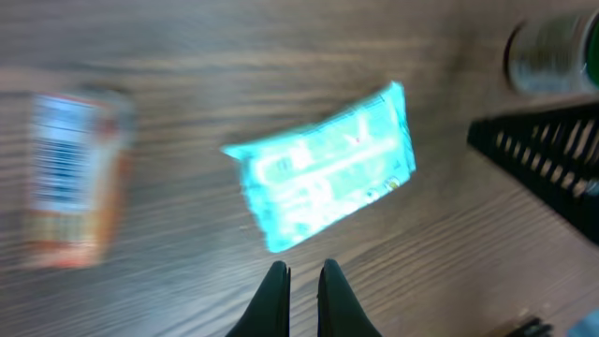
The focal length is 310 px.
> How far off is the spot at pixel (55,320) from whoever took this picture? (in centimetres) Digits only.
17.8
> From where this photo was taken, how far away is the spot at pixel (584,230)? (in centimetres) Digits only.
13.1
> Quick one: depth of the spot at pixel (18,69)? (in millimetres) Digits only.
148
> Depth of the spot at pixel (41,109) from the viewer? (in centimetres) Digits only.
15.5
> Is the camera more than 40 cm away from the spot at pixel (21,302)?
no
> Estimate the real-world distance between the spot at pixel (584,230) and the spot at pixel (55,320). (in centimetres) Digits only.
28.0
